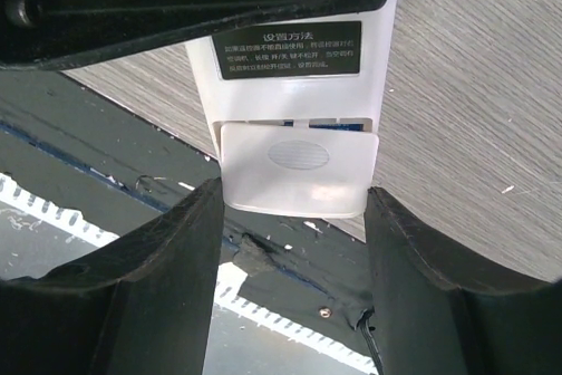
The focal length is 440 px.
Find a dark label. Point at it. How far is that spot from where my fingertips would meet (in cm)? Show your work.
Where the fingertips would meet: at (294, 192), depth ≈ 14.9 cm
Dark label: at (312, 49), depth ≈ 11.2 cm
Forward = object depth − fingertip depth = 11.2 − 14.9 = -3.7 cm
Right of the fingertips ≈ 0.5 cm
Down from the fingertips ≈ -4.1 cm
Distance = √(forward² + right² + down²) = √((-3.7)² + 0.5² + (-4.1)²) = 5.5 cm
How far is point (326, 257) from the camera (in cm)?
33.5
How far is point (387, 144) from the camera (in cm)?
28.1
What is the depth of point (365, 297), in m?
0.35
